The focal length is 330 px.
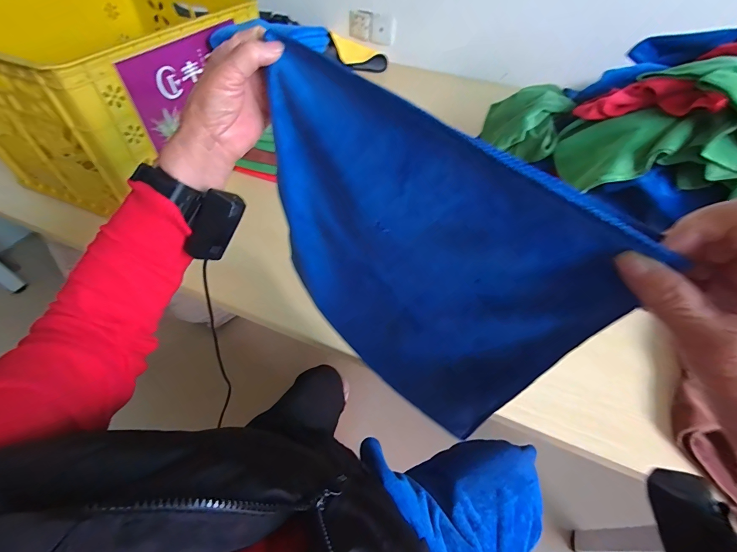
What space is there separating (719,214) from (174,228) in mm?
385

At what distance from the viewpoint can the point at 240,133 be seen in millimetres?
310

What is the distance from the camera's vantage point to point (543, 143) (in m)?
0.728

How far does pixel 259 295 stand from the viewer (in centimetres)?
66.4

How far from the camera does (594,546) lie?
0.922 meters

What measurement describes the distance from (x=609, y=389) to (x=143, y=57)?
2.950 feet

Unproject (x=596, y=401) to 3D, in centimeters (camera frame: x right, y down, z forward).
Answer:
(32.5, 17.9, 46.6)

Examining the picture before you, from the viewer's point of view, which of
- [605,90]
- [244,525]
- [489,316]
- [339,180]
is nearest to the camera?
[244,525]

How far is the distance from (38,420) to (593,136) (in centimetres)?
92.1

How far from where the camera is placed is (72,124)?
497mm

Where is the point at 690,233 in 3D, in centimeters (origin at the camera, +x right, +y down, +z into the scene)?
(16.2, -2.1, 16.4)

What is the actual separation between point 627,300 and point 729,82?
660 millimetres

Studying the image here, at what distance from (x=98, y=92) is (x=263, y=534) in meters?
0.616

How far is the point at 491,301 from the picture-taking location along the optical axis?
0.818 ft

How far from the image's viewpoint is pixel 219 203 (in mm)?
299

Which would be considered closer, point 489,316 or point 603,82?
point 489,316

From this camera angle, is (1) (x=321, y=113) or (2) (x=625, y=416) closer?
(1) (x=321, y=113)

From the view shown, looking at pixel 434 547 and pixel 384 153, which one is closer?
pixel 384 153

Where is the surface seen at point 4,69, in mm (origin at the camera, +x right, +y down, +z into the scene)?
(-535, -304, 480)

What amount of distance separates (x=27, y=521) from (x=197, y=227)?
0.747ft

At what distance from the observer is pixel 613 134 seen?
64.7cm

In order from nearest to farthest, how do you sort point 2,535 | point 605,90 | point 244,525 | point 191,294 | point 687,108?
1. point 2,535
2. point 244,525
3. point 687,108
4. point 605,90
5. point 191,294

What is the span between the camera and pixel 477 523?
0.476 m
